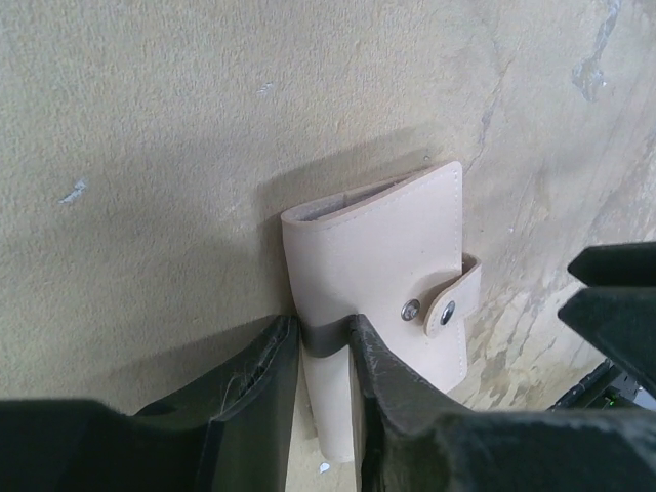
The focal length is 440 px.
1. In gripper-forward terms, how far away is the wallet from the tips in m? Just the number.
0.012
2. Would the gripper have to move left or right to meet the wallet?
right
